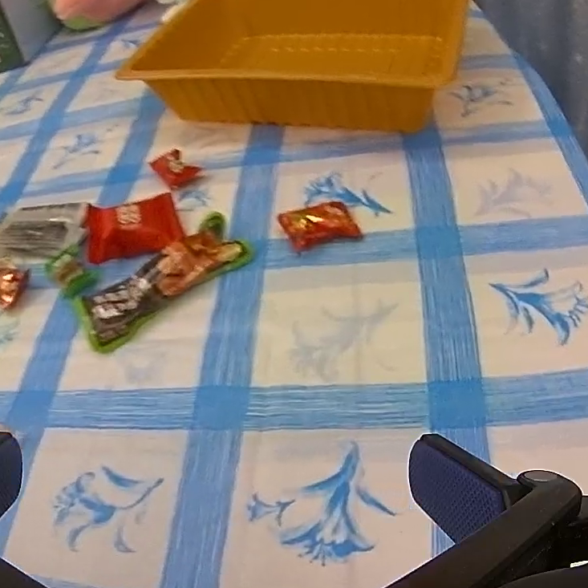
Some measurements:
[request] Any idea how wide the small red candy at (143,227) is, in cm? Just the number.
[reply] 3.5
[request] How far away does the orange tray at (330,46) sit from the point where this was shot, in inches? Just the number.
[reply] 21.3
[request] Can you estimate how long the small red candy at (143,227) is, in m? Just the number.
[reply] 0.063
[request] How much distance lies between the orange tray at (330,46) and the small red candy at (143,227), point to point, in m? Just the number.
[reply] 0.291
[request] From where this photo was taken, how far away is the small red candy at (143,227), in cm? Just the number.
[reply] 39.9
